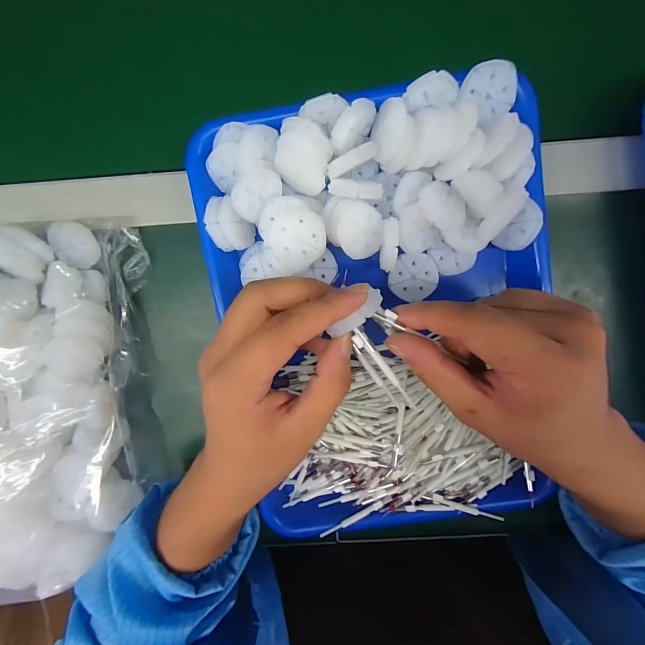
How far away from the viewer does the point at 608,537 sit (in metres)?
0.233

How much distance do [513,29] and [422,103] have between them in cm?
59.3

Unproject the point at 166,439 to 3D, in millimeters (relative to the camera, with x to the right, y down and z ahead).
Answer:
(-146, 109, 306)

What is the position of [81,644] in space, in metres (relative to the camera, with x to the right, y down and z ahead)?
(-0.172, 0.229, 0.233)

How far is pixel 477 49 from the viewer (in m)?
0.640

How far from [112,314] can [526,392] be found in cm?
28.8

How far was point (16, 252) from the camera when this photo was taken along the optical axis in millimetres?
252

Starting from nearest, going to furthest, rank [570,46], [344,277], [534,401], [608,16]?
[534,401] < [344,277] < [608,16] < [570,46]

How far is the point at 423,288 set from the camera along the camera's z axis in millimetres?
264

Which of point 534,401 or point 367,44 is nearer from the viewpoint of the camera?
point 534,401

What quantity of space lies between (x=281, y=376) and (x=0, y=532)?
26.4cm

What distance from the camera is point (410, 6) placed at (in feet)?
2.115

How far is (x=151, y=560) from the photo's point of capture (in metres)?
0.222

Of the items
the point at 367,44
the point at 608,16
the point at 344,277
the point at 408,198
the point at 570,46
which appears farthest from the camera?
the point at 367,44

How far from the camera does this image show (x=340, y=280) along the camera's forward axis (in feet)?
0.876

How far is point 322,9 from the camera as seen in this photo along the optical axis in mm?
656

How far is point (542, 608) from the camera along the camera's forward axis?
22.9 cm

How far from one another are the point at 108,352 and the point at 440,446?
10.91 inches

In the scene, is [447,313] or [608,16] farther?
[608,16]

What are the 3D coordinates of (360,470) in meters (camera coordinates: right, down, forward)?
(0.031, 0.123, 0.271)

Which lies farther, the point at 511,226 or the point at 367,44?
the point at 367,44

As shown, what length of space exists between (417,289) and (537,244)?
89 mm

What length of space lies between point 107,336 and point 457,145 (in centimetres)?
29.5
